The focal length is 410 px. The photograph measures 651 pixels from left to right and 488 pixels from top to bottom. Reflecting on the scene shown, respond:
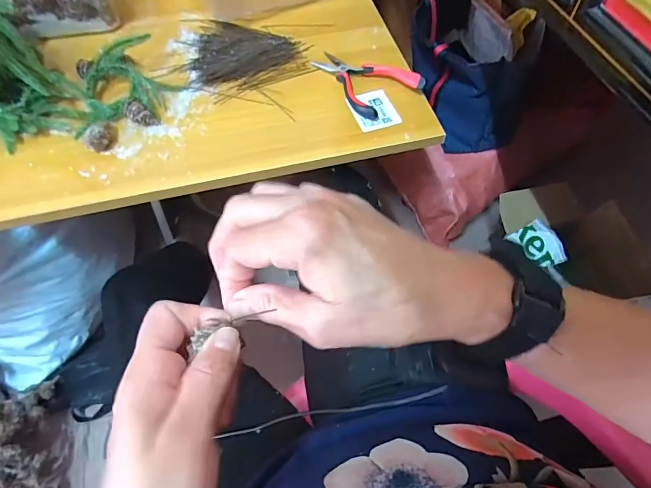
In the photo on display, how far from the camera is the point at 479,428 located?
12.77 inches

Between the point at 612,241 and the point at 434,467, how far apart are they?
1.911 ft

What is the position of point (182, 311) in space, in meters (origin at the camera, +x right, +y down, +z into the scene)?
(-0.076, 0.036, 0.221)

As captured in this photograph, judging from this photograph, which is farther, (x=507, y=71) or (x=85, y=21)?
(x=507, y=71)

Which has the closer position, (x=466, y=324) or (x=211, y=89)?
(x=466, y=324)

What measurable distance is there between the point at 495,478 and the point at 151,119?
1.539ft

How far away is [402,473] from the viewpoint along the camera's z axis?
0.911ft

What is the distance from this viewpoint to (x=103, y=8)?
0.54 m

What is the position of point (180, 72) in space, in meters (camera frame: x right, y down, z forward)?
(-0.179, -0.213, 0.514)

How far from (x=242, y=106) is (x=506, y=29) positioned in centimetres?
51.2

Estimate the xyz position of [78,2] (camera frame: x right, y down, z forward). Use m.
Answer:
(-0.310, -0.303, 0.524)

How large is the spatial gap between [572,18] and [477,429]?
13.44 inches

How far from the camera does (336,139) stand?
46.4 centimetres

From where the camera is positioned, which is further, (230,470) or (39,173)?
(39,173)

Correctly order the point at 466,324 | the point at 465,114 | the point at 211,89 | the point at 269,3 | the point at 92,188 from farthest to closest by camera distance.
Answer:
1. the point at 465,114
2. the point at 269,3
3. the point at 211,89
4. the point at 92,188
5. the point at 466,324

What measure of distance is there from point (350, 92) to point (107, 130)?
273mm

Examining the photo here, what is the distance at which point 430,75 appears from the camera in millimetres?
749

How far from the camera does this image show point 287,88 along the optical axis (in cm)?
49.9

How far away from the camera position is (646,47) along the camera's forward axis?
28.1 cm

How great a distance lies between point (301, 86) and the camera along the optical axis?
50.0cm

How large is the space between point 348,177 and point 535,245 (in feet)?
1.13

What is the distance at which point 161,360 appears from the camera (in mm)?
195

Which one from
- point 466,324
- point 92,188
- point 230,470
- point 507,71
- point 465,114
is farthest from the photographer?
point 465,114
